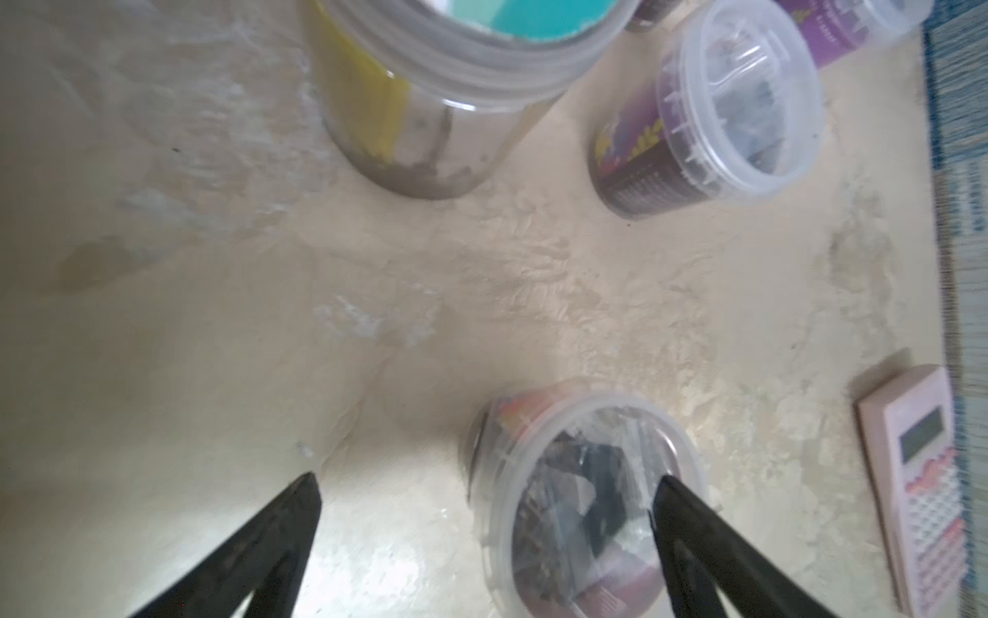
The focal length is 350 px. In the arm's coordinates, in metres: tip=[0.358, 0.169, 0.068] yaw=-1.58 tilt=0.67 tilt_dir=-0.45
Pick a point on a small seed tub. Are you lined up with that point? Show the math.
Small seed tub: at (583, 497)
Spot straight below the gripper: (490, 504)
Gap right in the picture ≈ 0.027 m
Gap up in the picture ≈ 0.000 m
Picture right, in the arm's axes = (cos(yaw), sin(yaw)) = (cos(-1.58), sin(-1.58)) = (-0.009, -1.000)
Picture up, in the arm's axes = (-sin(yaw), cos(yaw)) = (1.000, -0.009)
Move = gap right × picture right + gap up × picture up = 0.027 × (-0.009, -1.000) + 0.000 × (1.000, -0.009) = (0.000, -0.027) m
New position = tip + move = (0.358, 0.169) + (0.000, -0.027) = (0.358, 0.142) m
Length of the move = √(0.000² + (-0.027)²) = 0.027 m
Lined up (within 0.02 m)? 0.027 ≥ 0.02, so no
